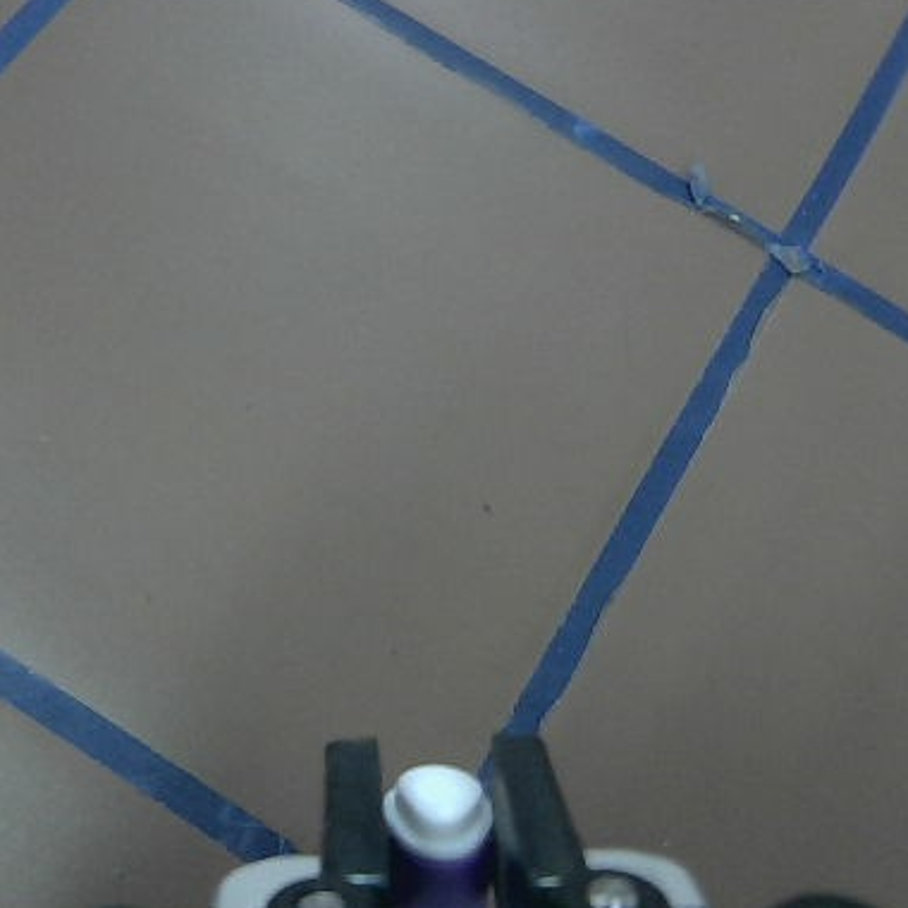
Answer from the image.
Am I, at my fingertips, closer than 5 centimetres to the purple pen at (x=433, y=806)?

Yep.

